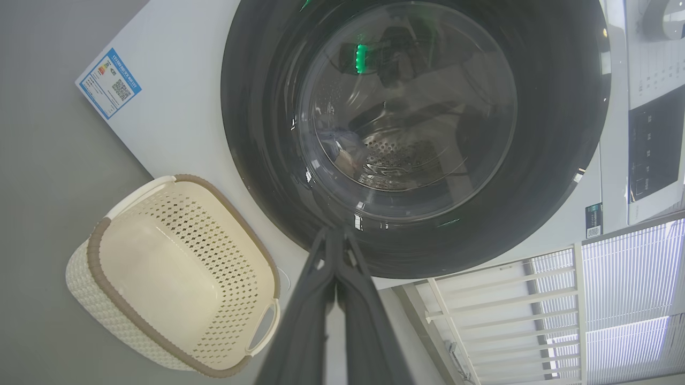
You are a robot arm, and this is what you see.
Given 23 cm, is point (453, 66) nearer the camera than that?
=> Nope
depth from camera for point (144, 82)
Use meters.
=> 0.397 m
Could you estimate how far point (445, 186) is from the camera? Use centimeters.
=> 40.2 cm
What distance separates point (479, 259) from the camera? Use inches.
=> 15.9 in
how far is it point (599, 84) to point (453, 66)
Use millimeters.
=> 157 mm
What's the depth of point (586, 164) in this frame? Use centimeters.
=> 31.7 cm
